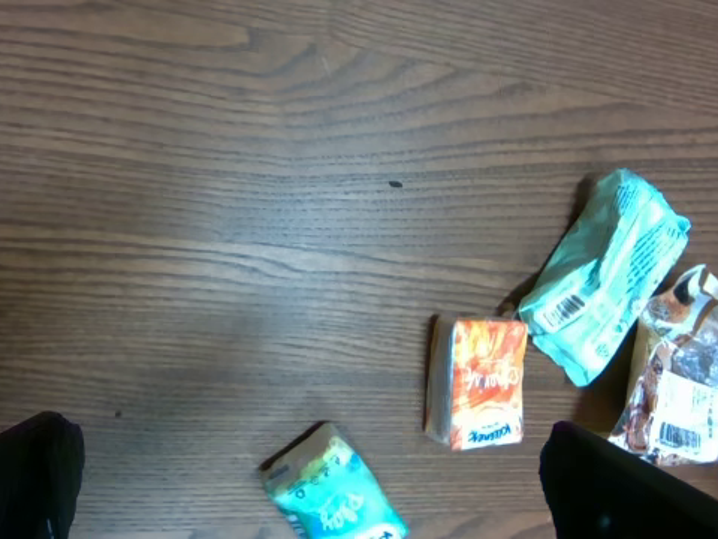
### Which way, leftward or rightward in the camera's view, must the teal packet at column 617, row 253 be slid to knock into the orange packet at column 474, row 379?
A: rightward B: leftward
B

### Suppose two grippers wait at opposite side edges of the image. Which one, right or left, has the shorter reach to the orange packet at column 474, row 379?
A: left B: right
B

